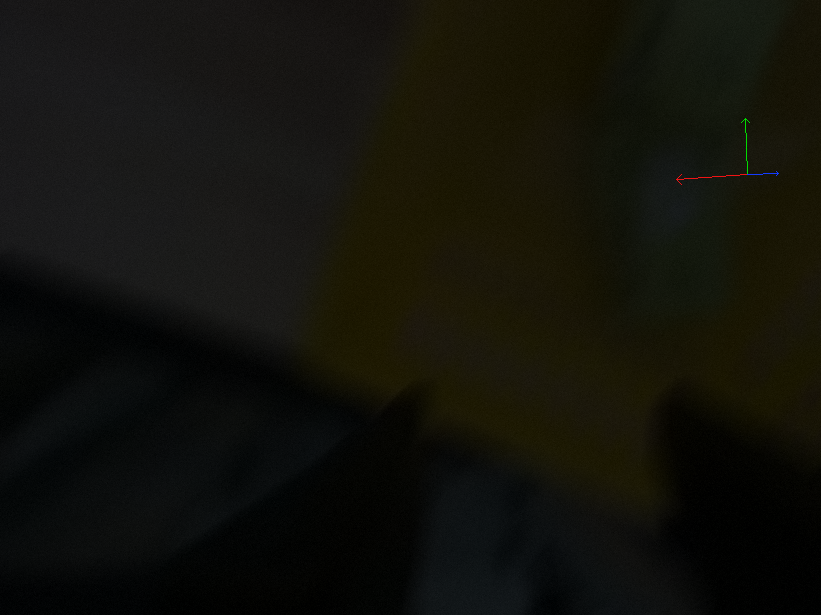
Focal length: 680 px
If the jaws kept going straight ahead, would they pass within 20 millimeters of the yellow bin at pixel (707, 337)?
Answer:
nope
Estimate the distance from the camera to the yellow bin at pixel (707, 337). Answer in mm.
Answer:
roughly 185 millimeters
